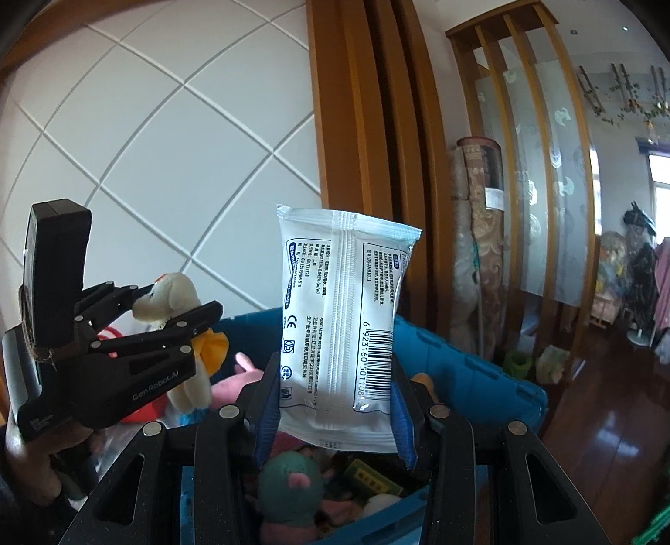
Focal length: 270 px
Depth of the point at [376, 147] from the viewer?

0.78m

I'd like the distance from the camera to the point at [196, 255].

0.76m

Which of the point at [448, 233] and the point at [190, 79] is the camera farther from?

the point at [448, 233]

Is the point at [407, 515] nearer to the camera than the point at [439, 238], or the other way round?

the point at [407, 515]

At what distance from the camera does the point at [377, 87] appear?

0.74m

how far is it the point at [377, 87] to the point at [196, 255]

0.81m

